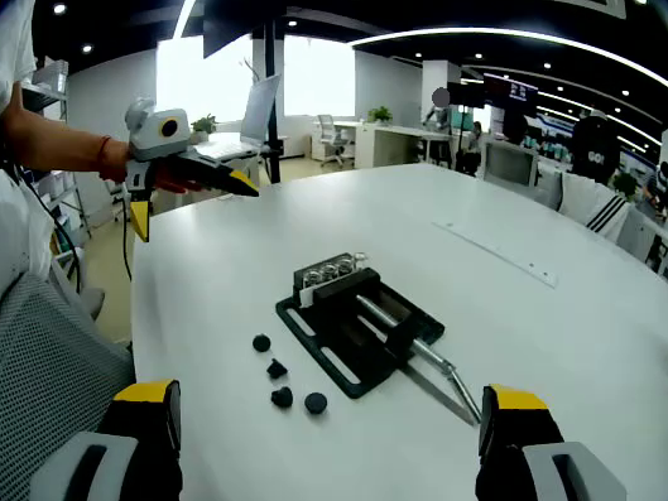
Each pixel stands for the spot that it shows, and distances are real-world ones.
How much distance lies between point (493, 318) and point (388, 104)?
241.19 inches

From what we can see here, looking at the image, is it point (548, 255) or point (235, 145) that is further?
point (235, 145)

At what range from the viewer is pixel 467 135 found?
3.66 meters

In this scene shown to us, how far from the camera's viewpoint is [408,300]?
31.7cm

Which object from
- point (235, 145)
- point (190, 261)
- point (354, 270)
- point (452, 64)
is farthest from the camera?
point (452, 64)

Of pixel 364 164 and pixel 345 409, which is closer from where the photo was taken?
pixel 345 409

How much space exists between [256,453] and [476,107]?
402.5 centimetres

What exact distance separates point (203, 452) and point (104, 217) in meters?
3.62

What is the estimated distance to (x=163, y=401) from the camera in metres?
0.07

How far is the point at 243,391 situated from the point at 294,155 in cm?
514.1

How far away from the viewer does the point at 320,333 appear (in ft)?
0.89

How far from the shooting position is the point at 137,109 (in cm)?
20.9

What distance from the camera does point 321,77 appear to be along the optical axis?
4368 mm

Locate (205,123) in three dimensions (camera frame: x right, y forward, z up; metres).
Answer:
(-1.462, 2.579, 1.486)

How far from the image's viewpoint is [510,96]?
6.273ft

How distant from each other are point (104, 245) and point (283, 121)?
3653mm

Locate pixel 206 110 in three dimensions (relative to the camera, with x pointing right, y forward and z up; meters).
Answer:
(-2.055, 3.597, 2.321)

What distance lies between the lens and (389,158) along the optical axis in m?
4.04

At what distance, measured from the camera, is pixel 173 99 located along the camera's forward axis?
126.15 inches

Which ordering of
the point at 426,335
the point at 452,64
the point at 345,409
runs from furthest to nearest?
the point at 452,64 → the point at 426,335 → the point at 345,409

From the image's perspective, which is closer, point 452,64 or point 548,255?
point 548,255

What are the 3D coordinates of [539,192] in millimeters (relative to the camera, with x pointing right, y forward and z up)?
(1547, 1547, 450)

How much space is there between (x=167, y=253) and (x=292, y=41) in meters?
5.11
